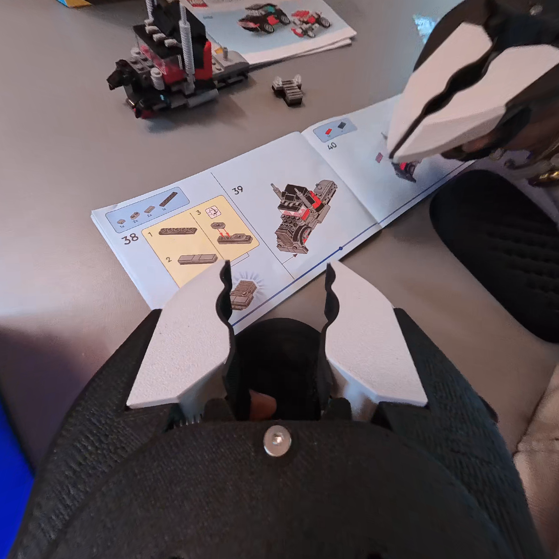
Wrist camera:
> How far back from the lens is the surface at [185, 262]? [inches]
6.6 inches
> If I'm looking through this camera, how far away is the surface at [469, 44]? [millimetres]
142 millimetres
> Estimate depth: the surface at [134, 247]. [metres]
0.163 metres
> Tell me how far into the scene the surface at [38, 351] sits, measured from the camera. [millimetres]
132 millimetres
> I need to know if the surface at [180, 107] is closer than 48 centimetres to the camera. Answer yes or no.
yes
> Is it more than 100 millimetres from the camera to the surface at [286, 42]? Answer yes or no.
yes
